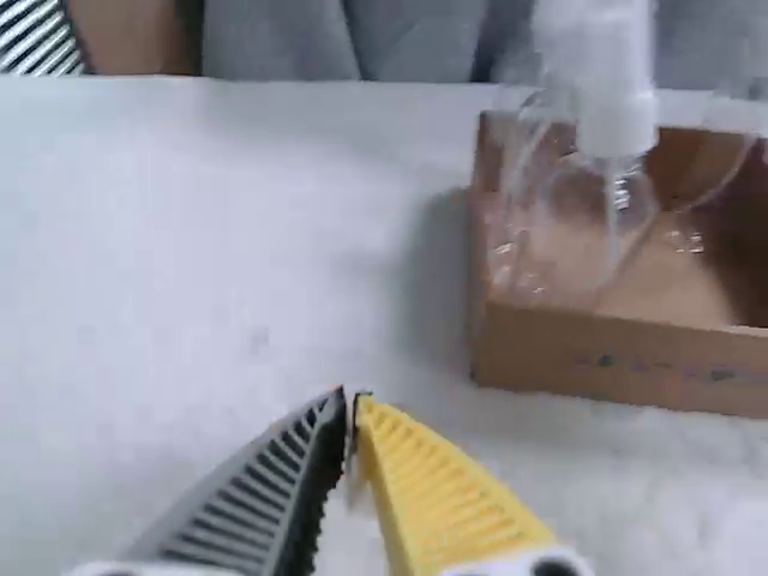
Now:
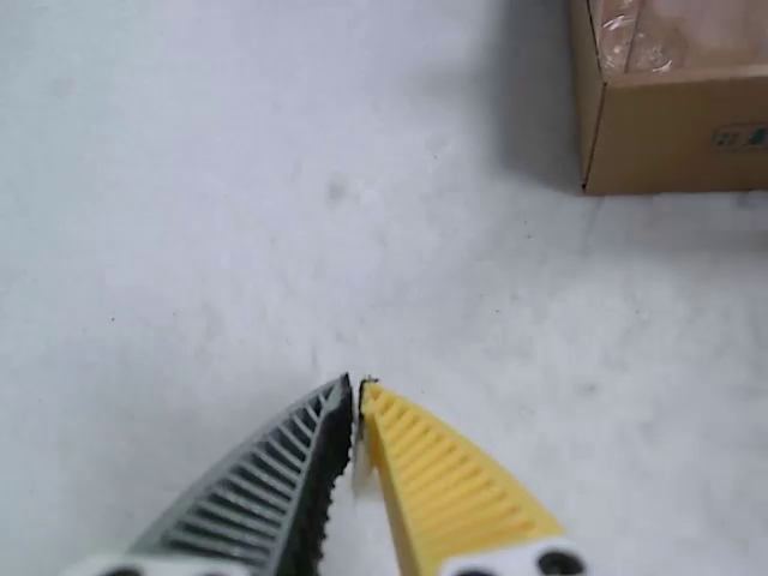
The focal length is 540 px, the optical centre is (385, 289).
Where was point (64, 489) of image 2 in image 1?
out of view
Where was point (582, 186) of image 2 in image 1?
[471, 374]
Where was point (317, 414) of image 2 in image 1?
on the gripper
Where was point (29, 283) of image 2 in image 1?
out of view
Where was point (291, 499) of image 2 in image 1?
on the gripper
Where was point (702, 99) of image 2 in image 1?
[563, 323]
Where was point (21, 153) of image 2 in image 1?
out of view
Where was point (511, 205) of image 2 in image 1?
[411, 383]
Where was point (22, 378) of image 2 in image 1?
out of view
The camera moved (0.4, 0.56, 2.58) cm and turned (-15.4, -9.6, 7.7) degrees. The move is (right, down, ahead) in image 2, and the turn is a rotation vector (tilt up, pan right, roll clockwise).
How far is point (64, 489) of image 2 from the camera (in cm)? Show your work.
Match in image 1: out of view, so can't triangulate
Estimated depth ≈ 19.2 cm
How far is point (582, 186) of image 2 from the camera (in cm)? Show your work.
Match in image 1: (471, 374)
Lens distortion: small
Without the rotation = (471, 374) rotated by (15.4, 9.6, -7.7) degrees = (568, 209)
Parallax in y = 209 − 186 = 23 px
Pixels from centre = 209 − 289 = -80 px
Depth = (focal length × move down − pixels from centre × move ahead) / parallax = (540 × 0.56 − (-80) × 2.58) / 23 = (302.4 − (-206.4)) / 23 = 508.8 / 23 = 22.1 cm
